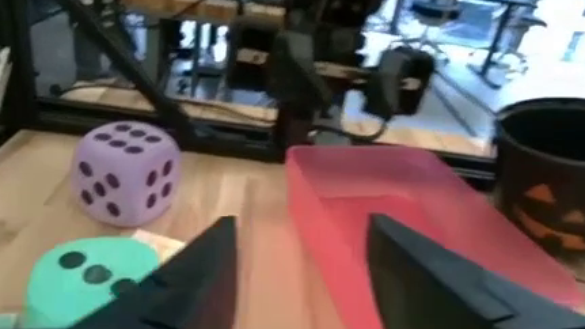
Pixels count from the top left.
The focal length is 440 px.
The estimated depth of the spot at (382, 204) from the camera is 552 mm.
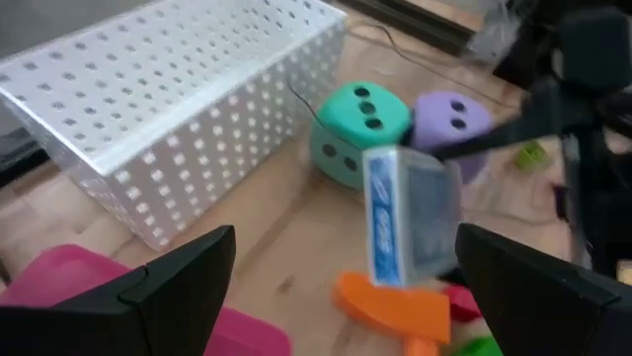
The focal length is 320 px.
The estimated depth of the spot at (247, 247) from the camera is 303 mm.
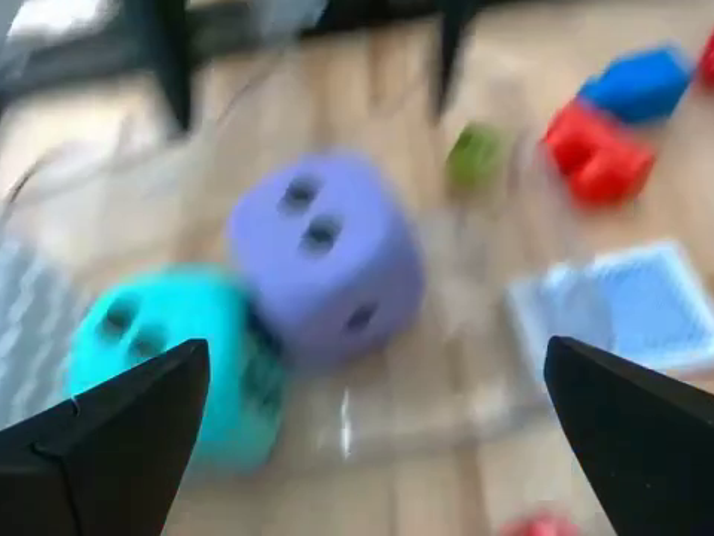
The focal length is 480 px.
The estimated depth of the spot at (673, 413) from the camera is 72 mm.
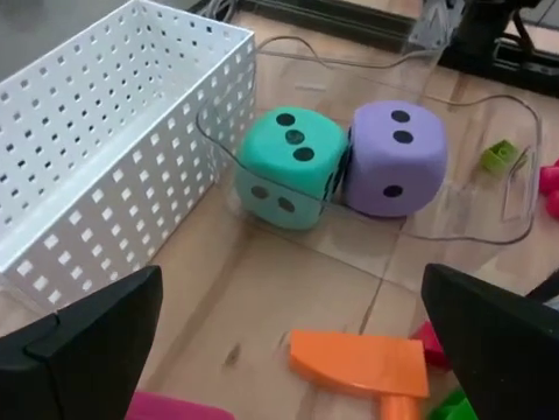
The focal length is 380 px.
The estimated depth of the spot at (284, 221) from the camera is 353 mm.
